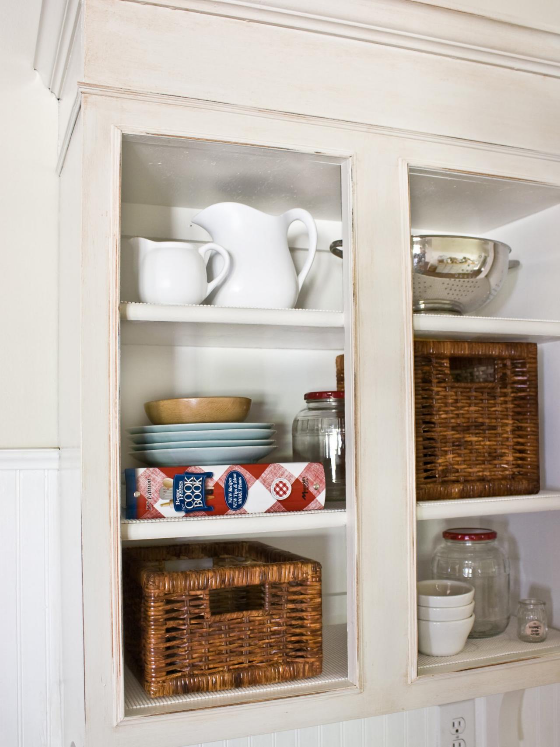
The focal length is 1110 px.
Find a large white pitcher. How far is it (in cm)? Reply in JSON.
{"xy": [257, 254], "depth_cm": 143.7}
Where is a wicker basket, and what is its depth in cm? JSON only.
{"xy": [219, 616], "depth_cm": 136.1}
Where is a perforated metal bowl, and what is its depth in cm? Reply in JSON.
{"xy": [454, 272], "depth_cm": 153.2}
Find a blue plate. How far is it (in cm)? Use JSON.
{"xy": [198, 427], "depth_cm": 138.1}
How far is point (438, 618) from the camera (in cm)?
144.8
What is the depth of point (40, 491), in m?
1.543
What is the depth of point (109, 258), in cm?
129.4
